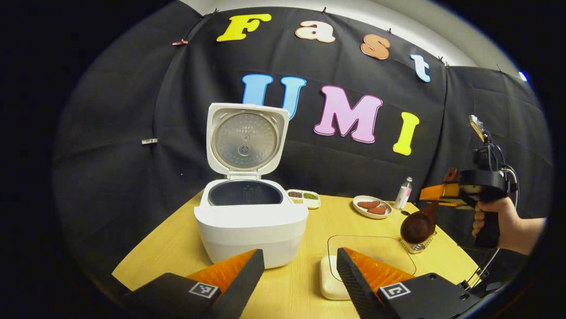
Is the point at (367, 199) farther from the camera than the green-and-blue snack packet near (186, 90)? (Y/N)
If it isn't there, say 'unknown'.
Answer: unknown
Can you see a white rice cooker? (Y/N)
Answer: Y
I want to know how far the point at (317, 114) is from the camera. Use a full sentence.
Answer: The estimated depth of the point at (317, 114) from the camera is 826 mm.
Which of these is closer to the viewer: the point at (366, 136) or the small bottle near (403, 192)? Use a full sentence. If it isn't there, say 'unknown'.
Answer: Checking the point at (366, 136) against the small bottle near (403, 192), the one with less depth is the small bottle near (403, 192).
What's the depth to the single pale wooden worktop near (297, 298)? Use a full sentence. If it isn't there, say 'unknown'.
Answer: The distance from the camera to the single pale wooden worktop near (297, 298) is 245 mm.
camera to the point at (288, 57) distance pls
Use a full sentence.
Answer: The range from the camera to the point at (288, 57) is 749 mm.
